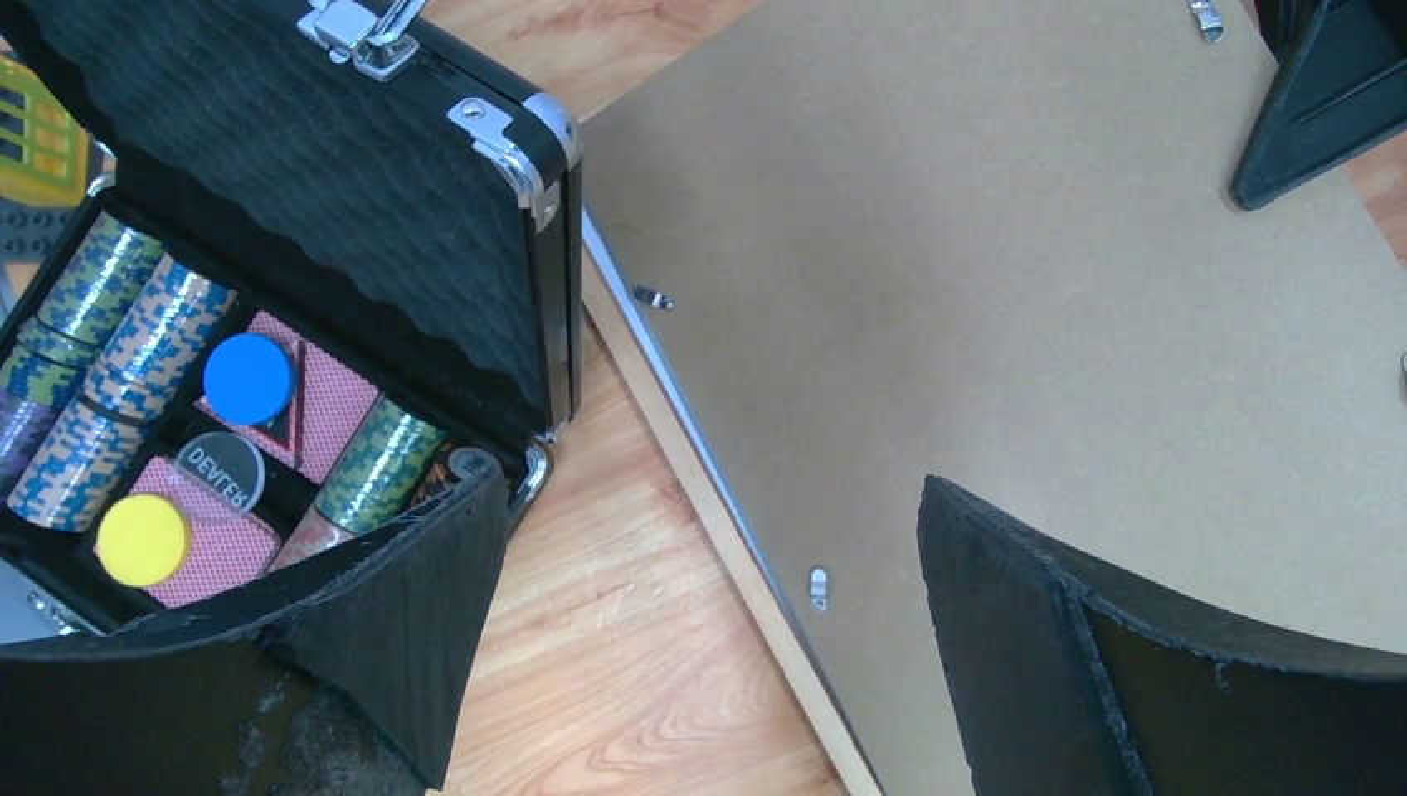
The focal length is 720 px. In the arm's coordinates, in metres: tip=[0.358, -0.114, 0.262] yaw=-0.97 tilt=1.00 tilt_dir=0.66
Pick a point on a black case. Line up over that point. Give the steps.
Black case: at (349, 165)
Where the gripper would land: (747, 486)
Offset right in the picture ≈ -0.146 m
Offset up in the picture ≈ 0.118 m
Picture right, in the arm's axes = (cos(yaw), sin(yaw)) = (cos(-0.97), sin(-0.97)) = (0.565, -0.825)
Picture up, in the arm's axes = (-sin(yaw), cos(yaw)) = (0.825, 0.565)
Move = offset right × picture right + offset up × picture up = -0.146 × (0.565, -0.825) + 0.118 × (0.825, 0.565) = (0.015, 0.187) m
New position = tip + move = (0.358, -0.114) + (0.015, 0.187) = (0.373, 0.073) m
Length of the move = √(0.015² + 0.187²) = 0.188 m
Lined up already (within 0.02 m)? 0.188 ≥ 0.02, so no
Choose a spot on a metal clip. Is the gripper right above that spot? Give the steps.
Metal clip: at (364, 37)
Where the gripper would land: (747, 486)
Offset right in the picture ≈ -0.090 m
Offset up in the picture ≈ 0.111 m
Picture right, in the arm's axes = (cos(yaw), sin(yaw)) = (cos(-0.97), sin(-0.97)) = (0.565, -0.825)
Picture up, in the arm's axes = (-sin(yaw), cos(yaw)) = (0.825, 0.565)
Move = offset right × picture right + offset up × picture up = -0.090 × (0.565, -0.825) + 0.111 × (0.825, 0.565) = (0.041, 0.137) m
New position = tip + move = (0.358, -0.114) + (0.041, 0.137) = (0.399, 0.023) m
Length of the move = √(0.041² + 0.137²) = 0.143 m
Lined up (within 0.02 m)? 0.143 ≥ 0.02, so no
